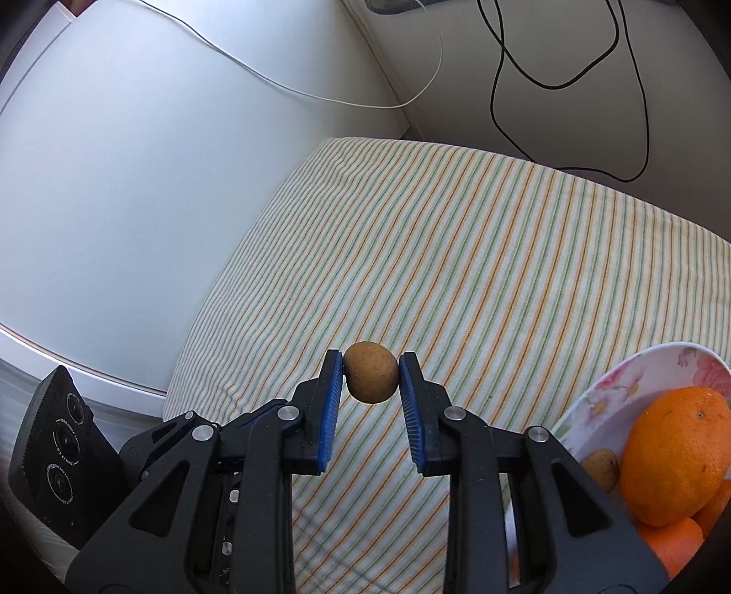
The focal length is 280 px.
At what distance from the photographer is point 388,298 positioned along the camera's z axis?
0.201 meters

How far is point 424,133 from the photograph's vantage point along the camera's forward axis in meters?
0.460

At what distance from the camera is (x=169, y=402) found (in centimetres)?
27.7

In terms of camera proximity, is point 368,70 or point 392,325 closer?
point 392,325

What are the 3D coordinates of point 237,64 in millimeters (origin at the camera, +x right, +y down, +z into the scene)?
(-149, -260, 222)

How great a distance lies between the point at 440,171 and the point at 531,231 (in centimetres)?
10.0

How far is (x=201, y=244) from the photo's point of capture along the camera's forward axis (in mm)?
291

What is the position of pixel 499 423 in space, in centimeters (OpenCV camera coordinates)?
(7.6, 7.7, 13.4)

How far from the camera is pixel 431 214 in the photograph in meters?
0.213

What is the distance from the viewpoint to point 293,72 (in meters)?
0.278

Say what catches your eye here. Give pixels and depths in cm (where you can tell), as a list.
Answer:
- brown fruit (370,378): 10.8 cm
- bowl (608,389)

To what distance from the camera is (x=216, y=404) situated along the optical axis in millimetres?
231

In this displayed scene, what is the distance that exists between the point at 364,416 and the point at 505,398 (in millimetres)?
89

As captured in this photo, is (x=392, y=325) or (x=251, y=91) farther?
(x=251, y=91)

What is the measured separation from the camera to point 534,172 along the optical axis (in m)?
0.184

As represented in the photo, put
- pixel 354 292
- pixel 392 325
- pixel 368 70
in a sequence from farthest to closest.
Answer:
pixel 368 70 → pixel 354 292 → pixel 392 325

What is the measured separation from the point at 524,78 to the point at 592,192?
0.718 feet

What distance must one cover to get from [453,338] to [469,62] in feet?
1.188
